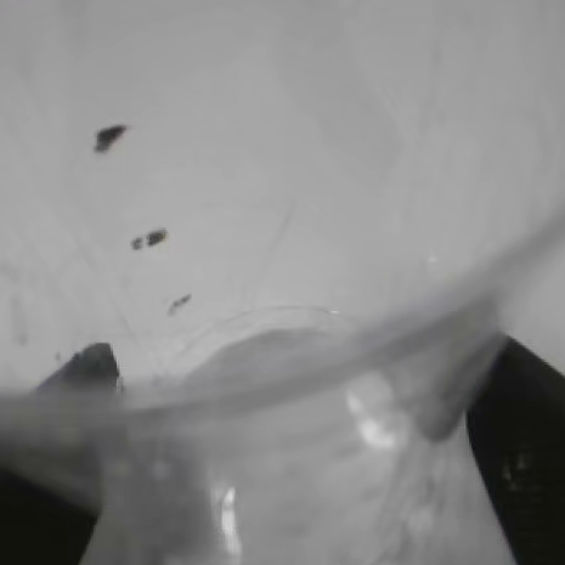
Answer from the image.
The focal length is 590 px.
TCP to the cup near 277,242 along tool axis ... 4cm.
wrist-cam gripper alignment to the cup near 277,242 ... 0cm to the left, 2cm up.
